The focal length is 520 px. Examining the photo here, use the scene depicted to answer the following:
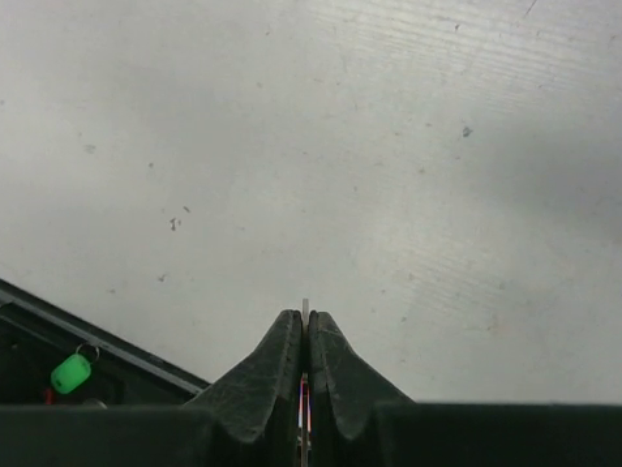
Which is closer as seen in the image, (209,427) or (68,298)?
(209,427)

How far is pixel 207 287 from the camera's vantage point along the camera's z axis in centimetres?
35.9

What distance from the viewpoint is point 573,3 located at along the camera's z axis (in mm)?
246

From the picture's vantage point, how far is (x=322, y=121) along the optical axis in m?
0.30

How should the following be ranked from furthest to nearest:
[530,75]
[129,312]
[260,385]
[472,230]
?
[129,312] > [472,230] > [530,75] > [260,385]

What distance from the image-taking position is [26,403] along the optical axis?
16.28 inches

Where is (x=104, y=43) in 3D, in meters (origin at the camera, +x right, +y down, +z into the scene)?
(-0.137, -0.126, 0.347)

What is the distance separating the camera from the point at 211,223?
1.136 ft

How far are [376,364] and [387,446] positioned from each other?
298 millimetres

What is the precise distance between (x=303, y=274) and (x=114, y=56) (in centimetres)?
19.2

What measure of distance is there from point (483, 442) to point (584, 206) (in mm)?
265

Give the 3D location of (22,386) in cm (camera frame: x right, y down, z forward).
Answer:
(-23.4, 12.5, 41.0)

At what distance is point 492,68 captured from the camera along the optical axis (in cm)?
26.4

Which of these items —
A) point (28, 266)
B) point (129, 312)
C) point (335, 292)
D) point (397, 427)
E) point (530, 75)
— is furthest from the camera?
point (28, 266)

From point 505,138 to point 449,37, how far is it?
0.06 m

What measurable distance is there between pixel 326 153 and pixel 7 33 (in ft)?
0.85

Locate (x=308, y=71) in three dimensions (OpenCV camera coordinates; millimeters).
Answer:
(-1, -93, 299)

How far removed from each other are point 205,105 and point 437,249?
170 millimetres

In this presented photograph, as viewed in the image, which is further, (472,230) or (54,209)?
(54,209)

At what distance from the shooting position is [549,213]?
268 mm

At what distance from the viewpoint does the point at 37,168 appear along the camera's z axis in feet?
1.29

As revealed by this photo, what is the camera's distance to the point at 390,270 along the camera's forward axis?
30.7cm
